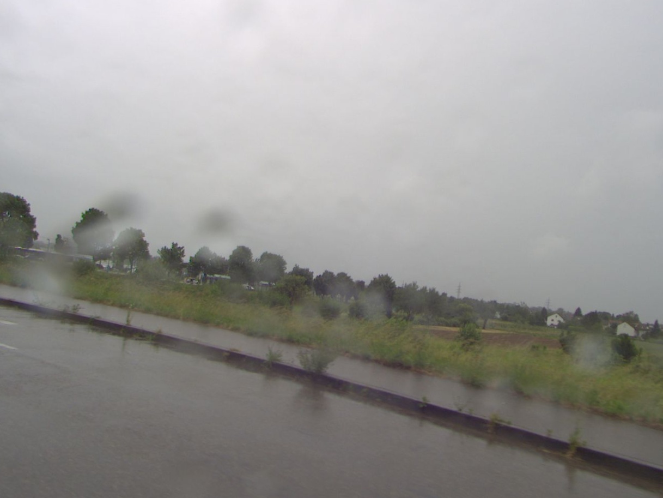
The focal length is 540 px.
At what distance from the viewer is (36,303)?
13002 mm

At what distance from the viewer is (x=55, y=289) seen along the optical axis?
53.7 ft

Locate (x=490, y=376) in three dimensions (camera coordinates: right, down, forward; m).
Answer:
(2.95, 2.27, 9.81)

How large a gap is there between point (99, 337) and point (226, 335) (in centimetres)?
264

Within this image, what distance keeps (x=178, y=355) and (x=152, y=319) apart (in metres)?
3.86

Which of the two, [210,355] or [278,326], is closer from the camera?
[210,355]

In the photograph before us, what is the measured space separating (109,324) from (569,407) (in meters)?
9.41

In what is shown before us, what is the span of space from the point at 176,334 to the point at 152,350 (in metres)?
0.80

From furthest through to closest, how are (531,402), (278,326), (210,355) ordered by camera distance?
(278,326) > (210,355) > (531,402)

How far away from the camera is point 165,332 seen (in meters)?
11.7

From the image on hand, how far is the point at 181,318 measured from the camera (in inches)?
547

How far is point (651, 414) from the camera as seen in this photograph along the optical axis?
7829 millimetres

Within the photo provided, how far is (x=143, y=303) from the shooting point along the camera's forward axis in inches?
610

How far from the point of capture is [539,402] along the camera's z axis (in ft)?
27.5

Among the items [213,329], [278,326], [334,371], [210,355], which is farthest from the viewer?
[278,326]

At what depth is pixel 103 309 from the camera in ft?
48.1

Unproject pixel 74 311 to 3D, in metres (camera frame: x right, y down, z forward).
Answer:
(-5.87, 1.37, 12.42)

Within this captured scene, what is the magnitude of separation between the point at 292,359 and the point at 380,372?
166cm

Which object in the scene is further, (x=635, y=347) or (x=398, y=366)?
(x=635, y=347)

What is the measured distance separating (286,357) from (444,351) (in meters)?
3.64

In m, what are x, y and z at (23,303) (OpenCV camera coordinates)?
(-7.82, 1.33, 13.85)

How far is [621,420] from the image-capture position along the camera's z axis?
24.9 feet

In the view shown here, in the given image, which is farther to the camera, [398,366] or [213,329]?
[213,329]
